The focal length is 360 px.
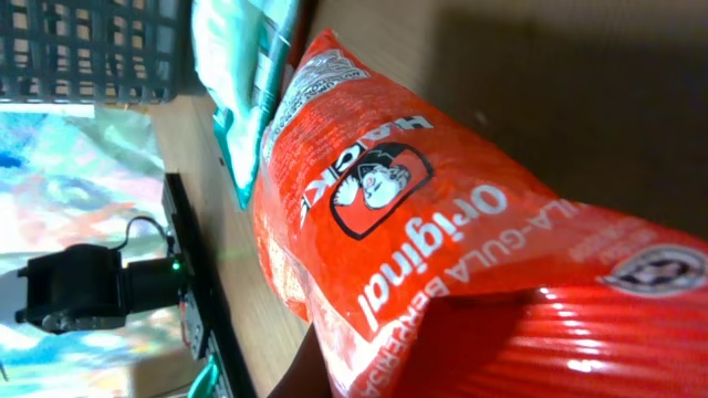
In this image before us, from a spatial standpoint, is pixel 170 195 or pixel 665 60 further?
pixel 170 195

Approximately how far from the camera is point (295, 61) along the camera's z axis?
10.00 inches

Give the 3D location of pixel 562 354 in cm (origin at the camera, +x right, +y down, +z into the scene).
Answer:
(3.1, 2.3, 5.2)

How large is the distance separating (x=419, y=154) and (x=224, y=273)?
15.18 inches

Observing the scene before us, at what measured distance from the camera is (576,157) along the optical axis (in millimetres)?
116

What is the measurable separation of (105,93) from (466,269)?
46.0 centimetres

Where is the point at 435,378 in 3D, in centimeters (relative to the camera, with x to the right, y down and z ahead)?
(1.3, 2.8, 5.6)

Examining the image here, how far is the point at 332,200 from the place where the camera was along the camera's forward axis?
80mm

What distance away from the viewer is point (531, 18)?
12.6 centimetres

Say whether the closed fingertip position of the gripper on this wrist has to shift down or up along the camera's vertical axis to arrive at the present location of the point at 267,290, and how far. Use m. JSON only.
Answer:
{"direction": "down", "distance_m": 0.047}

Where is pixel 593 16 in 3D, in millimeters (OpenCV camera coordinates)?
(76, -57, 111)

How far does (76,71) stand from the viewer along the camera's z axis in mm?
361

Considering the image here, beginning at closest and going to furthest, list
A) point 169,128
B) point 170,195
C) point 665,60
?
1. point 665,60
2. point 170,195
3. point 169,128

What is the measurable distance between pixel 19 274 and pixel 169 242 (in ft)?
0.51

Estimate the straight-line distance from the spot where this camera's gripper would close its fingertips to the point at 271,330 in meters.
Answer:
0.24

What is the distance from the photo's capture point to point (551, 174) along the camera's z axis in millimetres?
123

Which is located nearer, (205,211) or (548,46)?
(548,46)

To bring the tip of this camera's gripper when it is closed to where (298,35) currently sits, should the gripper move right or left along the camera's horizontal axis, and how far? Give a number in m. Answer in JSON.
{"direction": "left", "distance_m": 0.036}

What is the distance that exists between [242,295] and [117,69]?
0.28m

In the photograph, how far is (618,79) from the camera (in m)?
0.11

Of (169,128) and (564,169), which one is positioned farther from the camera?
(169,128)

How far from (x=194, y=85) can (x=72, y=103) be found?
5.01 inches

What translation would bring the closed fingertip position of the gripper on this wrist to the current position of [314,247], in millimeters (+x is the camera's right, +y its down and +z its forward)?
(-8, -24, -17)

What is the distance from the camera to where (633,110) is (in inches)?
4.08

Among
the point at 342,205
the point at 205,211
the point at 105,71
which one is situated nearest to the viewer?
the point at 342,205

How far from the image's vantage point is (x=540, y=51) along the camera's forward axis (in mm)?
124
